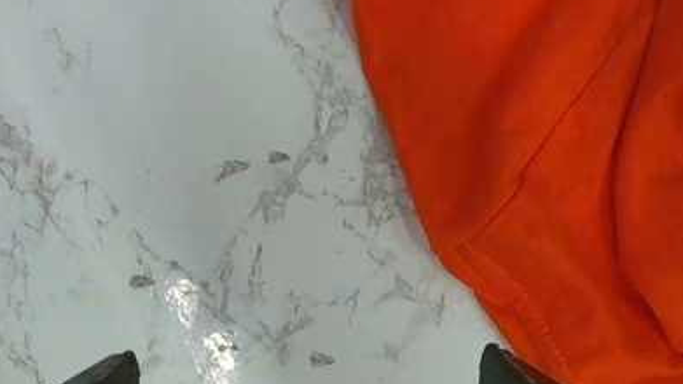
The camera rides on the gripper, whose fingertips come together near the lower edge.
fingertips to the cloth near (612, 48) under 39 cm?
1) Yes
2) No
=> 1
